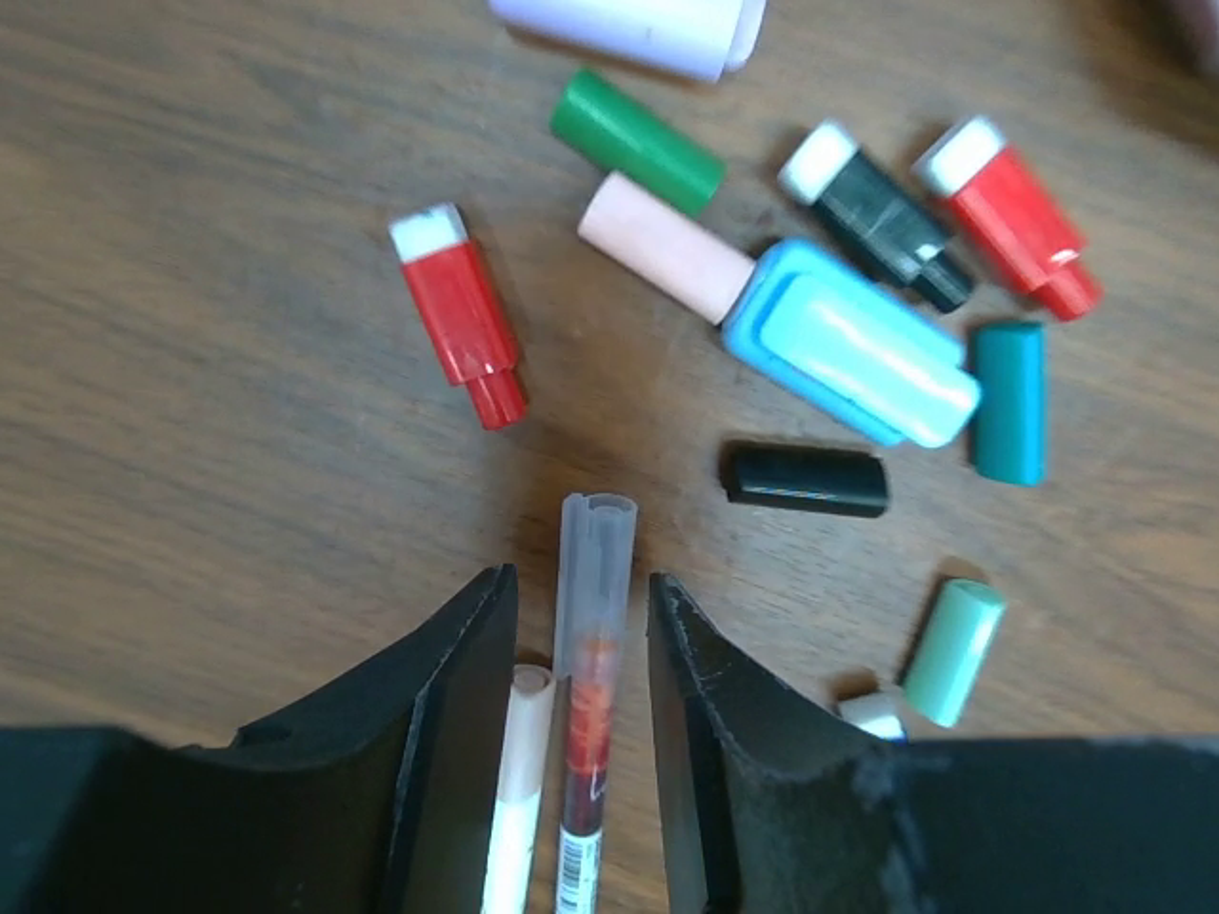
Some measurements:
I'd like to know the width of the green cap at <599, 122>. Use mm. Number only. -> 10
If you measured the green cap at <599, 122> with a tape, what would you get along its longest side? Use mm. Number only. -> 30
